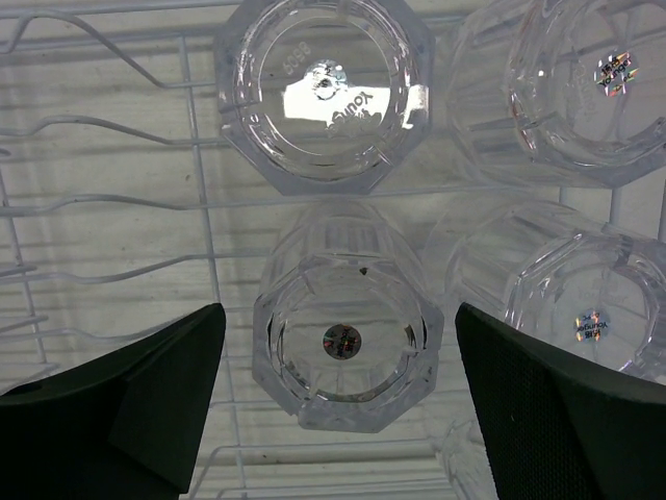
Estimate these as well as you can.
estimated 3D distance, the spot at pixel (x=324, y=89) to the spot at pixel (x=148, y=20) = 15 centimeters
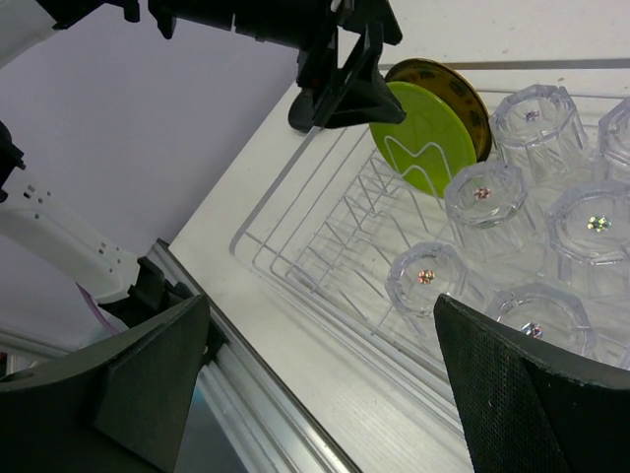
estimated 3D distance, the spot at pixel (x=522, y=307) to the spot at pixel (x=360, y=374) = 21 centimeters
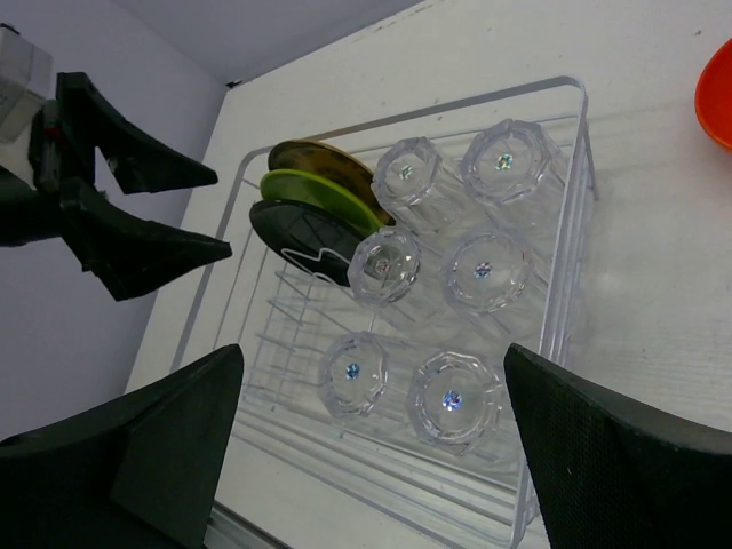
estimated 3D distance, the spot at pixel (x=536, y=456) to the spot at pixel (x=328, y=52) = 74 centimeters
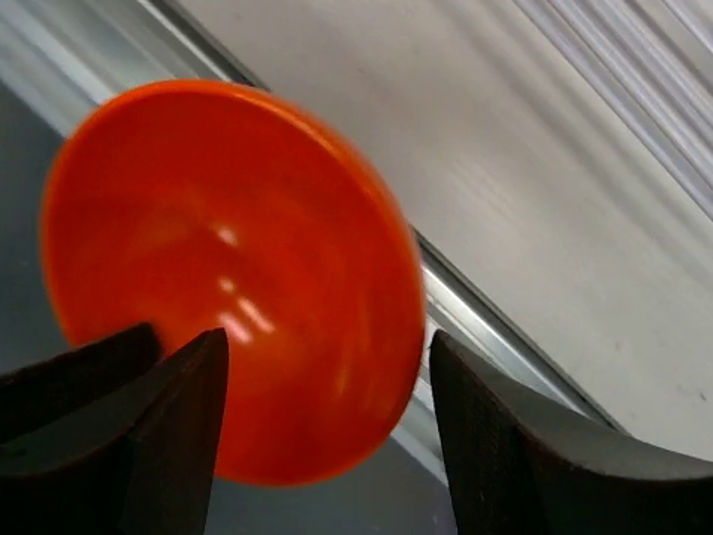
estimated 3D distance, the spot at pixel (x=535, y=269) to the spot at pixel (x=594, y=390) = 7 centimeters
